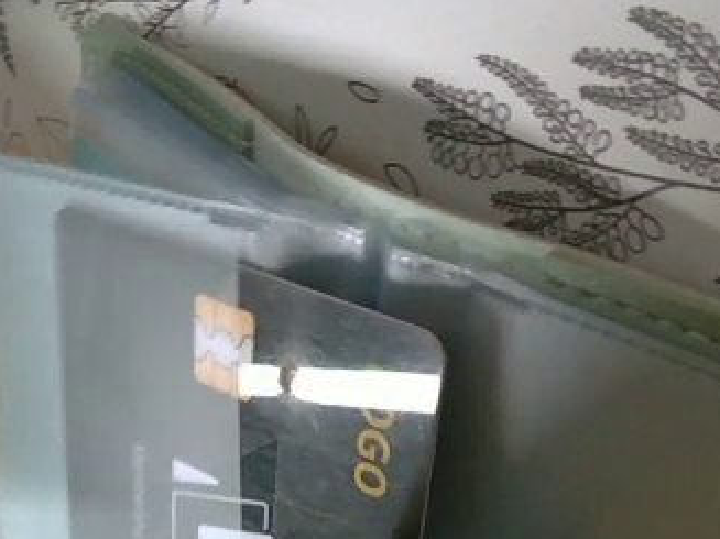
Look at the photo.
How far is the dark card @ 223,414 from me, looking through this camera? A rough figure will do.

10 cm

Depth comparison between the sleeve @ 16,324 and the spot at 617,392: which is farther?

the sleeve @ 16,324

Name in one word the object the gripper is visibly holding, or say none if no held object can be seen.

None

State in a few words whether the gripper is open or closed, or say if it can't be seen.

Gripper not visible

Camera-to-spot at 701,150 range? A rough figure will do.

8 cm

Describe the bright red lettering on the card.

The visible large lettering on the card is gold or yellow, not bright red.

